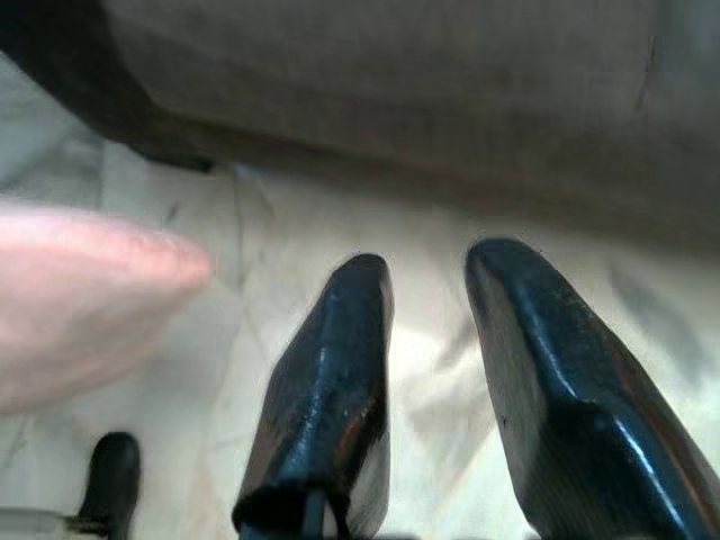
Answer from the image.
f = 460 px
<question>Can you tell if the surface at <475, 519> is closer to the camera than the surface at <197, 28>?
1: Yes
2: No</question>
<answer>2</answer>
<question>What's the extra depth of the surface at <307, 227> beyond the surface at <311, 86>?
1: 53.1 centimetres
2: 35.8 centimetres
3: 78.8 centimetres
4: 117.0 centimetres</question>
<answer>2</answer>
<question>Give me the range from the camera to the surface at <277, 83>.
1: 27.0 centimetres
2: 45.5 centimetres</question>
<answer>2</answer>
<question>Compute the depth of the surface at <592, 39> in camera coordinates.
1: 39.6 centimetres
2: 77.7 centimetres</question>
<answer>1</answer>
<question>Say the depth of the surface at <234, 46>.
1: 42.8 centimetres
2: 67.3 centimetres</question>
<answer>1</answer>
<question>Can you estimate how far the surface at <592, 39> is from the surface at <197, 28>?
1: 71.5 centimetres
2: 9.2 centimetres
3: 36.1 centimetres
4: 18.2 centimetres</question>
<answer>3</answer>
